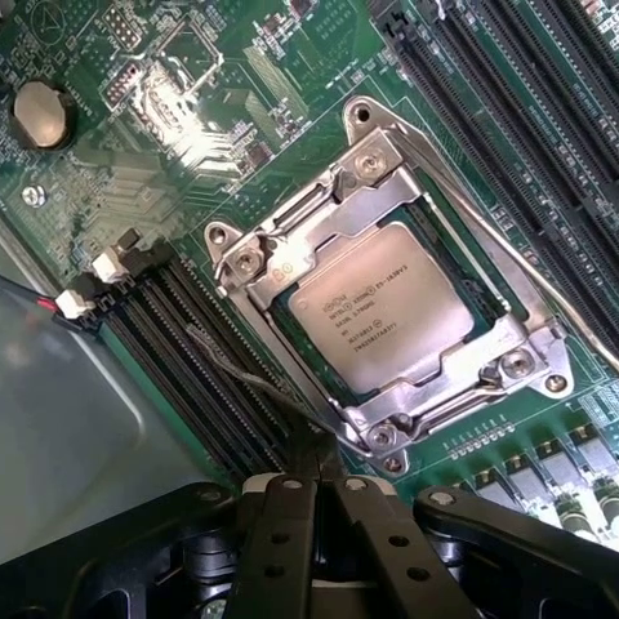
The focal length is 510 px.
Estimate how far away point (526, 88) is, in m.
0.126
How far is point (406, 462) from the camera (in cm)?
16.8
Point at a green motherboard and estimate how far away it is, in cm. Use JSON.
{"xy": [266, 71], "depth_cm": 14.5}
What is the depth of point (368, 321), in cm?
15.0
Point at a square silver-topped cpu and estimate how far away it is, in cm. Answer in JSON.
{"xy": [378, 308], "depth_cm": 14.8}
